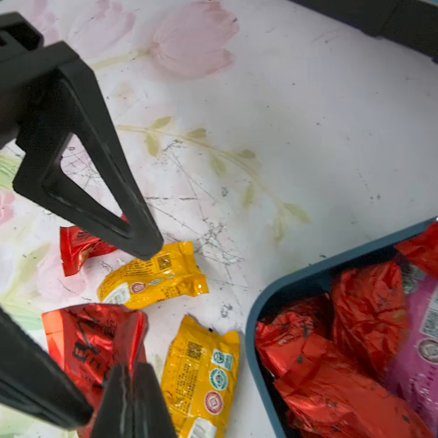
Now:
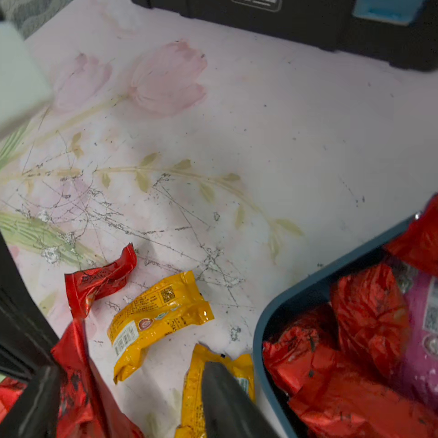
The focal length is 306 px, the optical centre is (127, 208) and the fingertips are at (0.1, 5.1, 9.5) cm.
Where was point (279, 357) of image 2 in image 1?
[270, 339]
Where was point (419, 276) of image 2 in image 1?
[425, 280]
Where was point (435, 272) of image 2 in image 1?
out of view
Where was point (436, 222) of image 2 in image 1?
out of view
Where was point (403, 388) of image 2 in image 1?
[390, 386]
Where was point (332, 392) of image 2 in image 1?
[320, 379]
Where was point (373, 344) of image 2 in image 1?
[369, 339]
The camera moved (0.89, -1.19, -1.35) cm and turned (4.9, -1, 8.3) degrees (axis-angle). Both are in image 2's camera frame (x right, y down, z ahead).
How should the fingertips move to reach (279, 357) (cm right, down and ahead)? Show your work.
Same point in image 1: (270, 339)
Lens distortion: small, but non-square pixels can throw off triangulation
Depth by eye ≈ 23.4 cm
Right of the camera ≈ 11.6 cm
Down from the camera ≈ 10.7 cm
Offset = (right, down, depth) - fingertips = (11.6, 10.7, 23.4) - (0.1, 5.1, 9.5) = (11.5, 5.6, 13.9) cm
Is that point where the fingertips would close? no
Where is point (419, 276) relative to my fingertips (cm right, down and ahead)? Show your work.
Same point in image 1: (425, 280)
Lens distortion: small
With the camera's turn undone = (425, 280) rotated by (-4.9, 1, -8.3) degrees = (451, 263)
Parallax in x = 451 - 419 = 32 px
Pixels from centre = 451 - 127 = 324 px
Depth = (focal length × move right - pixels from centre × move ahead) / parallax = (306 × 0.89 - 324 × (-1.35)) / 32 = (272.34 - (-437.4)) / 32 = 709.74 / 32 = 22.2 cm
Right of the camera ≈ 21.3 cm
Down from the camera ≈ 4.7 cm
Offset = (right, down, depth) - fingertips = (21.3, 4.7, 22.2) - (0.1, 5.1, 9.5) = (21.2, -0.4, 12.7) cm
Is that point where the fingertips would close? no
